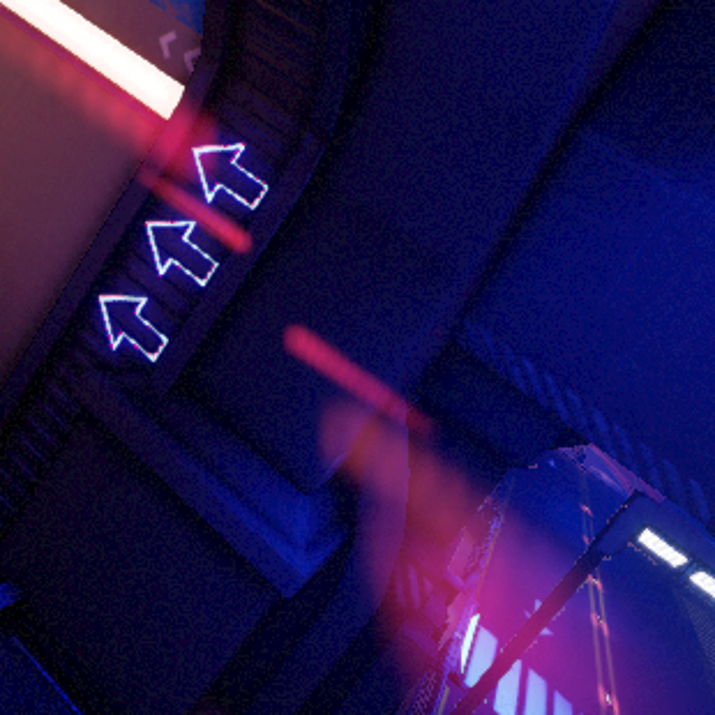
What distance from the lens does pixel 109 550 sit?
37.0 ft

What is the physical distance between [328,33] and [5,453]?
341 inches

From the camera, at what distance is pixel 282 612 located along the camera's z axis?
42.3 feet

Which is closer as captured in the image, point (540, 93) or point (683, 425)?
point (540, 93)

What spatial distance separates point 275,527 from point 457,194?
519 cm

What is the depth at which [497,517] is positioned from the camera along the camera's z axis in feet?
95.8

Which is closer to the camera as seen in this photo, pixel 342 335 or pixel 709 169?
pixel 709 169

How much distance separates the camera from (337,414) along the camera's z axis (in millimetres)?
10697

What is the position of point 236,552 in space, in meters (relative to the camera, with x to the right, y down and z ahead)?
(-1.74, 2.65, 10.44)

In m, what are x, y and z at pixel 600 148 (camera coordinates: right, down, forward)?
(2.97, -2.65, 9.42)

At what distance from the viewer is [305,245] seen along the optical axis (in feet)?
35.1

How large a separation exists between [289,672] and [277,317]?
599 cm

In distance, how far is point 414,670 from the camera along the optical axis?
530 inches

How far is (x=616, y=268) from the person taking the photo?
10.4m

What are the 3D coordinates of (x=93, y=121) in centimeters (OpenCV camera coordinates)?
(-459, -412, 1196)

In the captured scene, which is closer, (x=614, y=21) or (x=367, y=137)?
(x=614, y=21)

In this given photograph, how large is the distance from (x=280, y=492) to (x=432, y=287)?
12.0 feet

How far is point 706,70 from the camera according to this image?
903 cm

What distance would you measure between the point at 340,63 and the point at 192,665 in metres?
8.66

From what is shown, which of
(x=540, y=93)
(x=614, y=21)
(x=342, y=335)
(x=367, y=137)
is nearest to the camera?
(x=614, y=21)

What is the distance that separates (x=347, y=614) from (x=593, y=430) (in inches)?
195

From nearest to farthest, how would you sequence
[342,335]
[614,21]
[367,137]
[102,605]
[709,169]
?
[614,21]
[709,169]
[367,137]
[342,335]
[102,605]

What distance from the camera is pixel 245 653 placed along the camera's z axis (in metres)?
13.1
